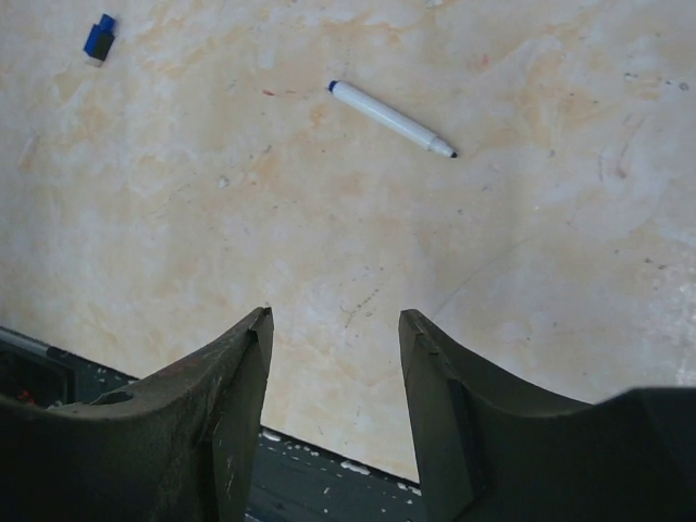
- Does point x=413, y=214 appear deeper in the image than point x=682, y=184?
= Yes
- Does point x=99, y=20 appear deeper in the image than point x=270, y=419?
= Yes
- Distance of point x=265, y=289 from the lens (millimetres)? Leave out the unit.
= 284
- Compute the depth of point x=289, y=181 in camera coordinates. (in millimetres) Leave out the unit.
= 269
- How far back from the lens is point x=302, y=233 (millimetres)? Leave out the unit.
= 267
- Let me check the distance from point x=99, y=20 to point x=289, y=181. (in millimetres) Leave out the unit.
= 231
